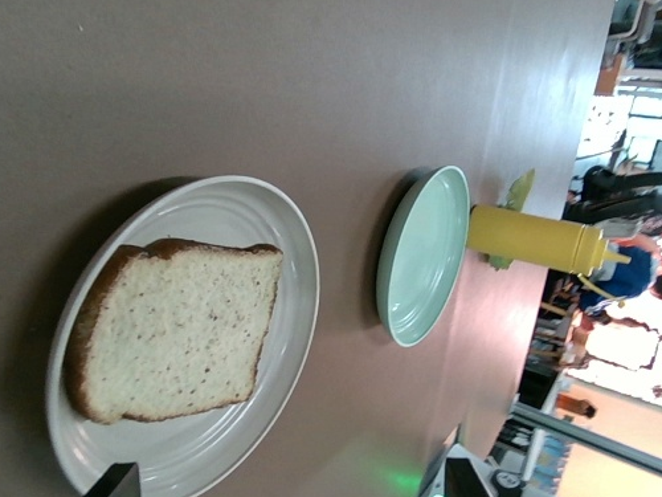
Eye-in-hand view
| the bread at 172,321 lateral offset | Left: 7.3 cm |
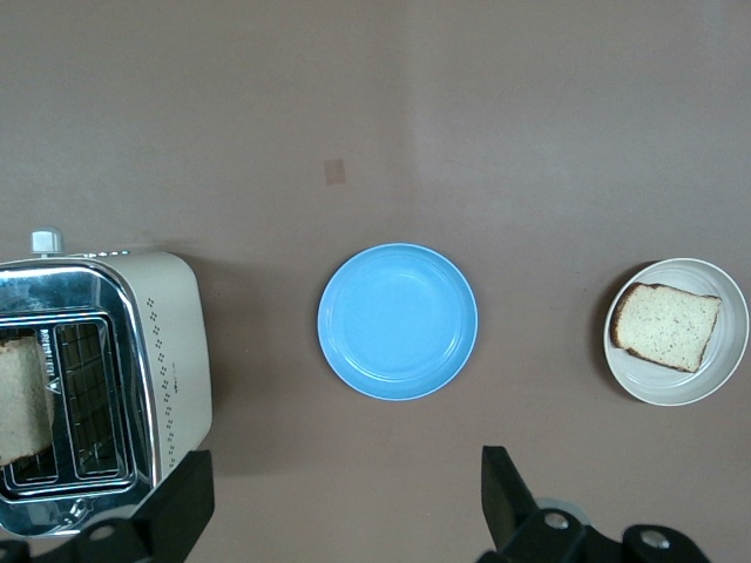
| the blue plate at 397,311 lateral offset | Right: 3.2 cm |
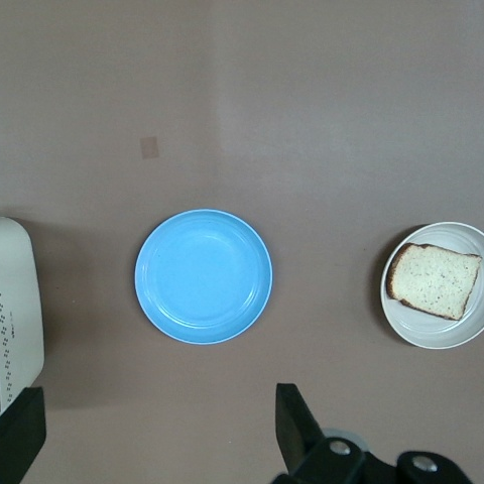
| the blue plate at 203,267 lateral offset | Right: 3.2 cm |
